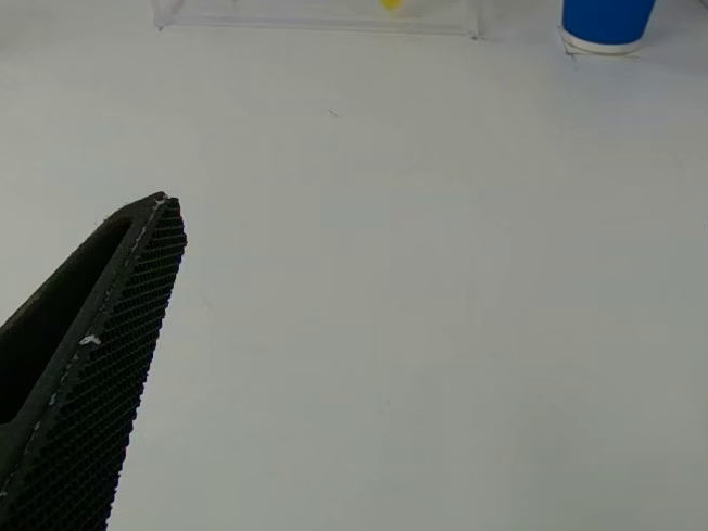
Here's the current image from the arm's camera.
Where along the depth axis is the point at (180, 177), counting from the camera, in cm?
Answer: 37.5
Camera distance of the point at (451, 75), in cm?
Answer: 46.1
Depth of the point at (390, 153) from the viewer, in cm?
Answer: 39.1
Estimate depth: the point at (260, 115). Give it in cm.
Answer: 42.2
